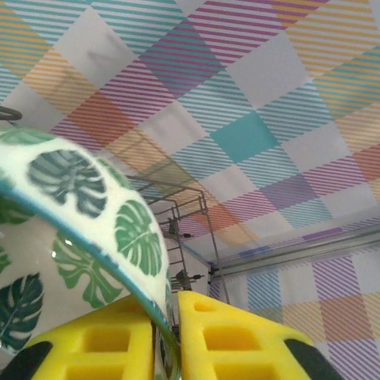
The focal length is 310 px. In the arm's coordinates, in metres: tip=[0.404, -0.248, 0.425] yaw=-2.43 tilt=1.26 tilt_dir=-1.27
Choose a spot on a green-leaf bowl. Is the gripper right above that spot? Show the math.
Green-leaf bowl: at (35, 230)
Where the gripper would land: (5, 342)
Gap right in the picture: about -0.008 m, after correcting for the viewing angle (in raw pixels, the point is right of the landing spot)
Gap up in the picture: about 0.048 m
Picture right, in the arm's axes = (cos(yaw), sin(yaw)) = (cos(-2.43), sin(-2.43)) = (-0.757, -0.653)
Picture up, in the arm's axes = (-sin(yaw), cos(yaw)) = (0.653, -0.757)
Move = gap right * picture right + gap up * picture up = -0.008 * (-0.757, -0.653) + 0.048 * (0.653, -0.757) = (0.037, -0.031) m
New position = tip + move = (0.404, -0.248) + (0.037, -0.031) = (0.441, -0.279) m
Distance to move = sqrt(0.037^2 + (-0.031)^2) = 0.048 m
Lined up (within 0.02 m)? 0.048 >= 0.02, so no
